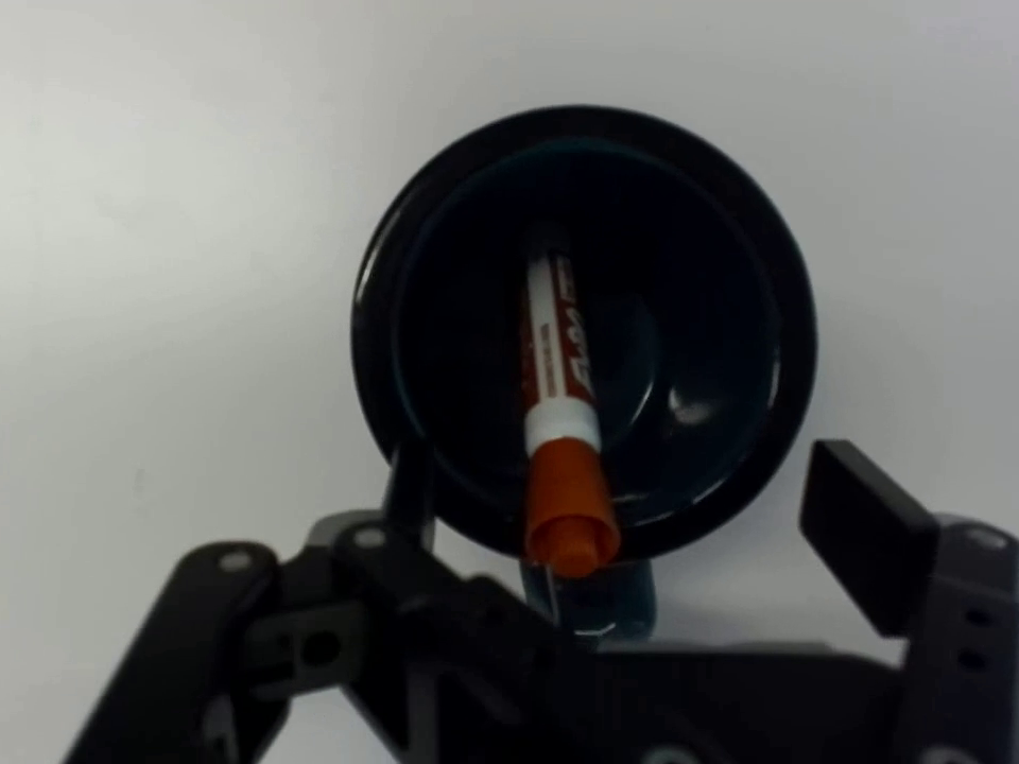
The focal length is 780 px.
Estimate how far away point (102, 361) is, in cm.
24.9
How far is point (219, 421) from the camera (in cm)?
25.1
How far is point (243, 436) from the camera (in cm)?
25.2
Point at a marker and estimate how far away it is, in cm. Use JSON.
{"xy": [560, 350], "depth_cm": 18.6}
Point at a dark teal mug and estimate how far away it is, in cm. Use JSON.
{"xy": [796, 317], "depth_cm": 17.2}
